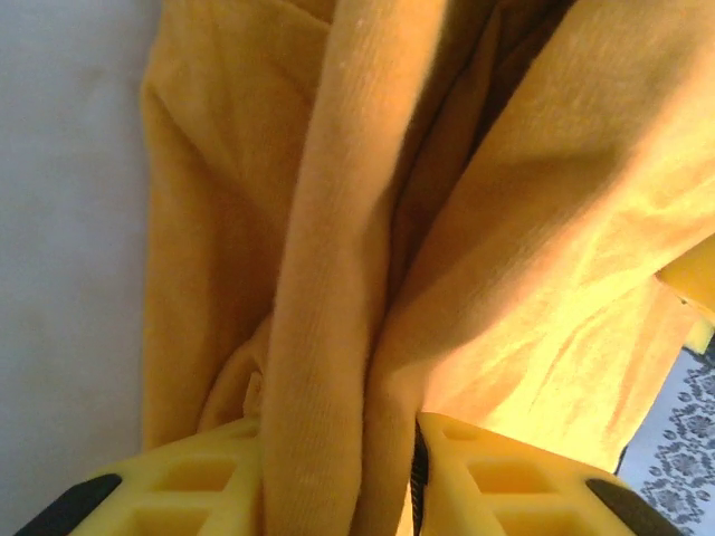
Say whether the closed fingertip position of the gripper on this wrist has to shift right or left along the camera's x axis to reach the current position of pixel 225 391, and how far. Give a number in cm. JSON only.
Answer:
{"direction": "left", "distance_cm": 2.5}

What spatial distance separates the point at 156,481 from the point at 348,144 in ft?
0.182

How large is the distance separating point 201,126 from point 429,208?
0.135 ft

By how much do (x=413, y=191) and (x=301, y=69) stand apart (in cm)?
2.8

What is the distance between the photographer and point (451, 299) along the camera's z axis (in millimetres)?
74

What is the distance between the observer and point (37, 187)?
0.064m

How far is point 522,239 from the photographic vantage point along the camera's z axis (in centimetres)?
7.2

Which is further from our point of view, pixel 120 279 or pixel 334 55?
pixel 120 279

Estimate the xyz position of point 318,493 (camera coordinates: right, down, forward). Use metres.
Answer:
(-0.005, 0.032, 0.063)

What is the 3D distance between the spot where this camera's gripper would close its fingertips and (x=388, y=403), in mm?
24

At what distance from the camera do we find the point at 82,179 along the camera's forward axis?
0.068 m

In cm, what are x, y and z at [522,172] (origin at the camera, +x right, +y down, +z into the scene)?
(2.9, -1.7, 7.3)

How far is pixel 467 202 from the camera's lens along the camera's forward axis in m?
0.077

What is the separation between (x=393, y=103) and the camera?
5.6 cm

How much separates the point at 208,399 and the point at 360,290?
0.042m

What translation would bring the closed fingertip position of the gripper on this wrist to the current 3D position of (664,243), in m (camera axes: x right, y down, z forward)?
(0.089, -0.042, 0.030)

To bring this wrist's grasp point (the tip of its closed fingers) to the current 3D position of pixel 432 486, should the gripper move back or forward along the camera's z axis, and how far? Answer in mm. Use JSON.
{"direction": "back", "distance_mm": 21}

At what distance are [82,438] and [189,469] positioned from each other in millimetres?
25

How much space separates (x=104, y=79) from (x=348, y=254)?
0.046 metres

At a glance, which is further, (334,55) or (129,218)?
(129,218)

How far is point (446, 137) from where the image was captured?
79mm

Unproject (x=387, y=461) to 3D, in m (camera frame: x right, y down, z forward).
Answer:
(0.006, 0.031, 0.072)

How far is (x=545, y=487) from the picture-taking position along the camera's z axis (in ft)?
0.213

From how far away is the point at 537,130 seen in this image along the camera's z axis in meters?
0.071
